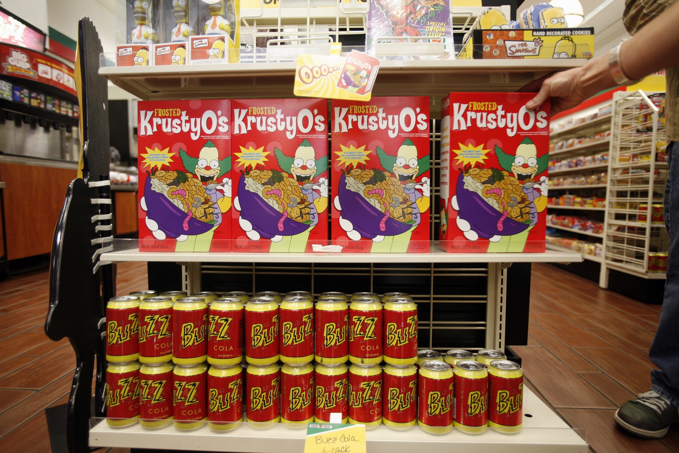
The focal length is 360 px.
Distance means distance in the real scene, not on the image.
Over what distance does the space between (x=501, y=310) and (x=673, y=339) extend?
0.56 metres

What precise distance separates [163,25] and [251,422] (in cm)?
123

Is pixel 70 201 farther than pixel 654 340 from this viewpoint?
No

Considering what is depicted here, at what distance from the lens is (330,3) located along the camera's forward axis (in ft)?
5.58

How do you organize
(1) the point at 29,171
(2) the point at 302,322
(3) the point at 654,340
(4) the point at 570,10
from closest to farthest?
(2) the point at 302,322 < (3) the point at 654,340 < (4) the point at 570,10 < (1) the point at 29,171

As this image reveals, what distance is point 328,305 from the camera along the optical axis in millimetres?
1014

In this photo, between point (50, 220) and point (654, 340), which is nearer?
point (654, 340)

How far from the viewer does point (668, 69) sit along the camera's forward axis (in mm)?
1221

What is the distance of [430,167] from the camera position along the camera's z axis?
1.16 m

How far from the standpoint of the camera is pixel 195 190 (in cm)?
107

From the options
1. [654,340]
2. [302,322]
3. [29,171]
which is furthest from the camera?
[29,171]

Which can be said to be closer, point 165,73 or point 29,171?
point 165,73

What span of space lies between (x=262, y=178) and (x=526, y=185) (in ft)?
2.55

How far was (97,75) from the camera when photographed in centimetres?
110

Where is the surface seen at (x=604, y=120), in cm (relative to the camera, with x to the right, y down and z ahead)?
(336, -134, 452)

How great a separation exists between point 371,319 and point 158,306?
612 millimetres

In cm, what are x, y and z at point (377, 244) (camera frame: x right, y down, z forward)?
(11, 5, 104)

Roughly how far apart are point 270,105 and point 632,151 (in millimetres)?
3687

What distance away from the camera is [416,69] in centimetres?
103

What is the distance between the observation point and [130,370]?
1039mm

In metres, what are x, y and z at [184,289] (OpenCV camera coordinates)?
(-0.62, 0.25, 1.42)

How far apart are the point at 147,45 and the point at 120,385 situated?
0.99 metres

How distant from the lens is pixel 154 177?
1.07 metres
